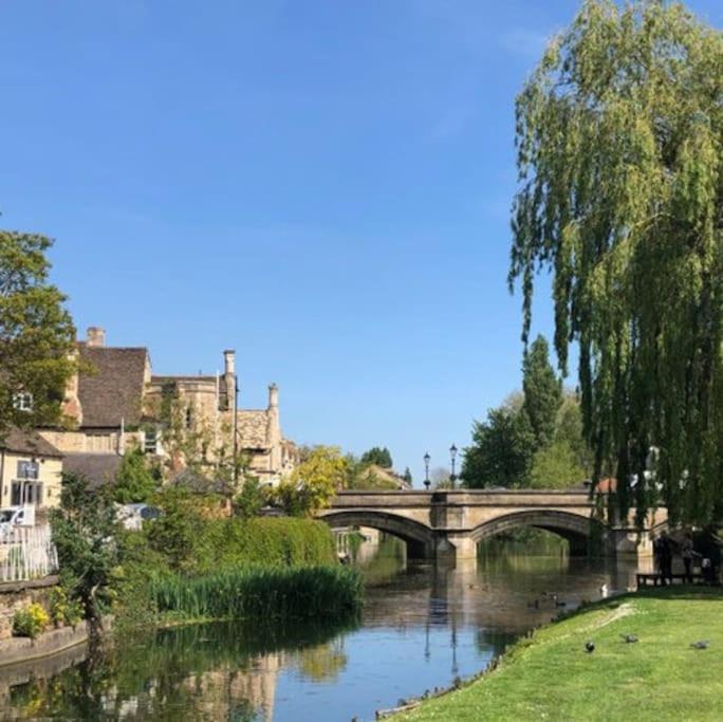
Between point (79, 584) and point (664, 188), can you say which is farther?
point (79, 584)

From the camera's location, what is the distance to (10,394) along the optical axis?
80.8 ft

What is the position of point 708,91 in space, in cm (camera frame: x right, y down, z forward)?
(735, -571, 2117)

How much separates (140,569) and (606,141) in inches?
674

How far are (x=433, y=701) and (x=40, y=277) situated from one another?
15.9m

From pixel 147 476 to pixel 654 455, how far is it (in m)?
26.0

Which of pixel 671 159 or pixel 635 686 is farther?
pixel 671 159

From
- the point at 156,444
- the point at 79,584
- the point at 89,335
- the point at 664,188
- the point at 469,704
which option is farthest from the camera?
the point at 89,335

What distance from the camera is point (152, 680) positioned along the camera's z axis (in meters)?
20.5

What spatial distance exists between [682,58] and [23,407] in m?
18.4

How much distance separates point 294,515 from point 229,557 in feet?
57.6

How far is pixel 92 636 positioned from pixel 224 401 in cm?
4296

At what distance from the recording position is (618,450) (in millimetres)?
21250

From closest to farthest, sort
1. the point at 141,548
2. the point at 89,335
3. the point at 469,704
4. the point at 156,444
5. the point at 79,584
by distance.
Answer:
the point at 469,704 → the point at 79,584 → the point at 141,548 → the point at 156,444 → the point at 89,335

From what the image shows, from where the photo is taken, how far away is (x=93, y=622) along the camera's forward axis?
81.5 feet

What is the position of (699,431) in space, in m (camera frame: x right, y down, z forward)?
(6.75, 1.42, 19.98)

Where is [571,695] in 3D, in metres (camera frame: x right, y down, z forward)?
(2.49, 3.96, 11.86)

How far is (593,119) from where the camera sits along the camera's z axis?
21.8 metres

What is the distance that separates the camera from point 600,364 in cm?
2016

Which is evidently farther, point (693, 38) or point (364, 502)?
point (364, 502)

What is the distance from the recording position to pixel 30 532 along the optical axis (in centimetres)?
2358

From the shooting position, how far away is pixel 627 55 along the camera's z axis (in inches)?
875

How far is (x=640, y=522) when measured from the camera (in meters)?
22.2
